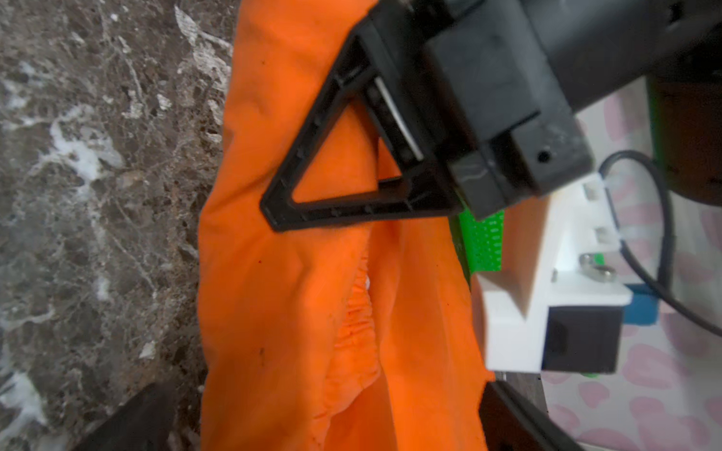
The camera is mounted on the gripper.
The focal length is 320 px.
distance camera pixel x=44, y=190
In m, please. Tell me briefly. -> Around 0.118 m.
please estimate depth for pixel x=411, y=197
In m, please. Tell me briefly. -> Estimated at 0.124 m.
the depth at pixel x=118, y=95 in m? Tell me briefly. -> Close to 0.145 m.
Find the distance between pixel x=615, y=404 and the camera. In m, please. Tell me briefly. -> I'd estimate 0.506 m.
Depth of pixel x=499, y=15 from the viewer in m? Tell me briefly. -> 0.086 m or so.
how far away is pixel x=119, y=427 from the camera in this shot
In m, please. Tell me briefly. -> About 0.068 m from the camera.
